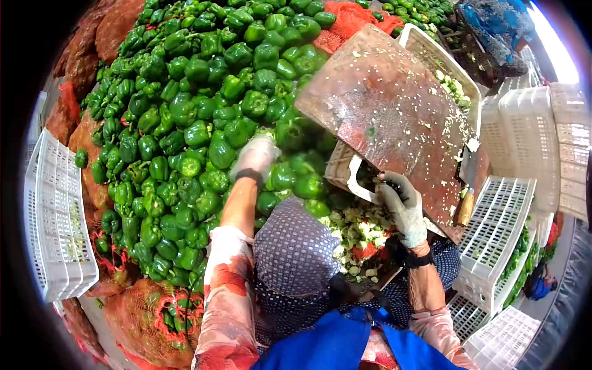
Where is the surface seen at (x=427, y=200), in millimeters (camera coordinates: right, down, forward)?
(247, 19, 354)

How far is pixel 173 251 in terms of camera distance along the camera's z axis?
1.538 feet

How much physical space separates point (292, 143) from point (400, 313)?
0.533 metres

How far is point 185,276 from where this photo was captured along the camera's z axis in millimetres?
512

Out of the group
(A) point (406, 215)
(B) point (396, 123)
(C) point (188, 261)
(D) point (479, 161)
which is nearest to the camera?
(A) point (406, 215)

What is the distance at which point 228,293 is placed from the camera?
0.670 feet

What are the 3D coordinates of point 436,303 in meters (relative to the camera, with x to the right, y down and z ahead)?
(0.242, 0.220, 0.262)

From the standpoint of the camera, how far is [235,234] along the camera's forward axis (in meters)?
0.284

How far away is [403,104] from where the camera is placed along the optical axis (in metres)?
0.320

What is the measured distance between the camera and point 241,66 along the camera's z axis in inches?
17.42

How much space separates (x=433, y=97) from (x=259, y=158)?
43.1cm

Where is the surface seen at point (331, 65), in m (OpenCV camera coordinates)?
(0.035, -0.227, 0.289)

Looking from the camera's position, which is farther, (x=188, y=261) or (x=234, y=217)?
(x=188, y=261)

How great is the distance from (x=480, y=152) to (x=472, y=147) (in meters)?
0.086

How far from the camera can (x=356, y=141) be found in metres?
0.311

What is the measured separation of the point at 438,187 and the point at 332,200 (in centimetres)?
32.4

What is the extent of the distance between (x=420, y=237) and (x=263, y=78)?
21.23 inches

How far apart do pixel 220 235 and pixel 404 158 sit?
354 millimetres

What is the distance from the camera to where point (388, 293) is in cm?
41.9

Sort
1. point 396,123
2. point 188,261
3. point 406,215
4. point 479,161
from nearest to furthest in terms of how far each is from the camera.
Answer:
1. point 406,215
2. point 396,123
3. point 479,161
4. point 188,261

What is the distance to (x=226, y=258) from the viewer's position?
250mm

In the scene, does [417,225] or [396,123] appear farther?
[396,123]

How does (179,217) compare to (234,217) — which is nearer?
(234,217)
